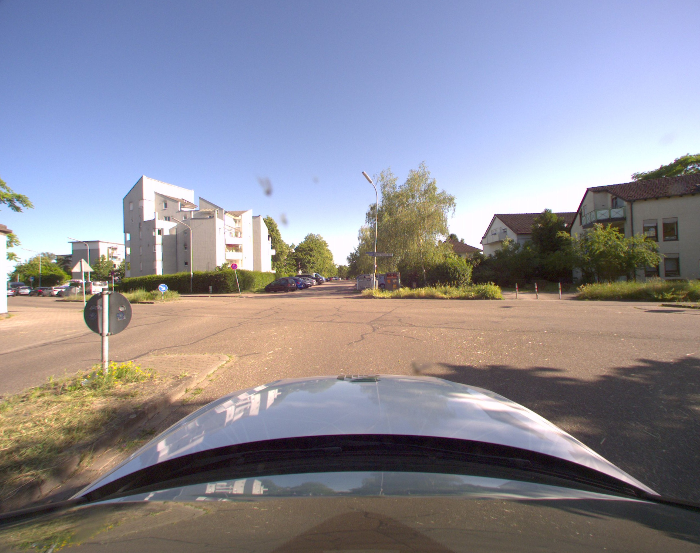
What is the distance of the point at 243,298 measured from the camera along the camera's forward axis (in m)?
22.6

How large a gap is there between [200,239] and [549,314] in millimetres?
48335

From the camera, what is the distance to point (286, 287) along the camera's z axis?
92.2 ft

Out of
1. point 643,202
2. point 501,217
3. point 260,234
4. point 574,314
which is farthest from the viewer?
point 260,234

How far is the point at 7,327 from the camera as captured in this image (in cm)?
983

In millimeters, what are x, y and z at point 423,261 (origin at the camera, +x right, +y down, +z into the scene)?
(6152, -1184, 23331)

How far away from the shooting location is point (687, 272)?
20191mm

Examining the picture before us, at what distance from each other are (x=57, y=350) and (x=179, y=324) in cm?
321

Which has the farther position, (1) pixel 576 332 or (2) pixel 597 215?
(2) pixel 597 215

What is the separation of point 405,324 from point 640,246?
21.0 meters

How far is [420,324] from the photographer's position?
26.7 feet

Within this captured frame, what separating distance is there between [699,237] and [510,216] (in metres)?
21.5

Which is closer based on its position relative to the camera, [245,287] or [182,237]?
[245,287]

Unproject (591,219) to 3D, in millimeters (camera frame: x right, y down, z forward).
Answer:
(21450, -4965, 23797)

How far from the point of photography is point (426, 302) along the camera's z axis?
15.6 meters

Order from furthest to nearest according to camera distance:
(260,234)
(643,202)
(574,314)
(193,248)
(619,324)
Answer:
(260,234) > (193,248) > (643,202) > (574,314) > (619,324)

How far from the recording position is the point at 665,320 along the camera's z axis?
7617mm

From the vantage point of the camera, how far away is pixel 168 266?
45.4 metres

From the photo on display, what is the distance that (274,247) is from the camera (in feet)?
261

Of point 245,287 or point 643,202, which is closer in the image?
point 643,202

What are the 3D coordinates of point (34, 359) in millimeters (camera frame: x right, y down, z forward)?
(-6857, 1791, 5601)

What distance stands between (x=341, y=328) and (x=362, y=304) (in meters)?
6.85

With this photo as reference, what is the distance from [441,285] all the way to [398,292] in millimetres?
5878
